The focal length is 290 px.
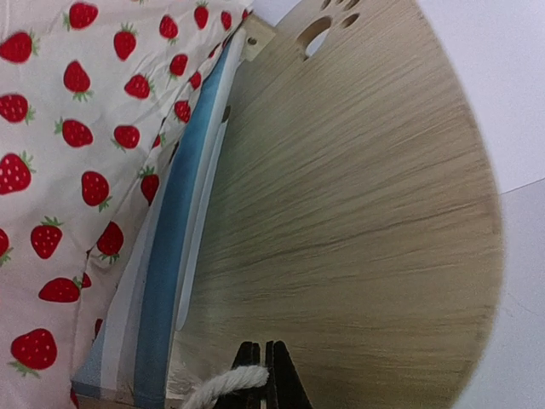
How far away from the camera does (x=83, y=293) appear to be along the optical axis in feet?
0.36

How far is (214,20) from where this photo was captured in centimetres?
19.2

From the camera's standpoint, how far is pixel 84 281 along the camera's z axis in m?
0.11

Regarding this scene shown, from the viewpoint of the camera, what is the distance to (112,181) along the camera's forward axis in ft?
0.43

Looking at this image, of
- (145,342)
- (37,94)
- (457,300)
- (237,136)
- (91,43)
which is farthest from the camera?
(237,136)

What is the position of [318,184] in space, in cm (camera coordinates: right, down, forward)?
(2.4, -1.0, 13.4)

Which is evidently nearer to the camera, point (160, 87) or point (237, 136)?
point (160, 87)

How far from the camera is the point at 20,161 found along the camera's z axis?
0.09m

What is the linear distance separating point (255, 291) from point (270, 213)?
0.04m

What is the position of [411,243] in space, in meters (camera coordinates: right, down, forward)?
(0.046, 0.012, 0.085)

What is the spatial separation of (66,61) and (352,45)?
0.506ft

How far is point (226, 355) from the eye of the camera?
14.6 cm

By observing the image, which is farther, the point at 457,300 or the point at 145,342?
the point at 145,342

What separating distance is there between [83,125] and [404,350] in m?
0.16

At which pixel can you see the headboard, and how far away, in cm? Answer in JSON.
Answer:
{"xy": [358, 213], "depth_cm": 10.8}

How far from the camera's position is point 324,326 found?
102mm

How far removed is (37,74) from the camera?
0.318 ft

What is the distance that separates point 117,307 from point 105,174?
7.5 centimetres
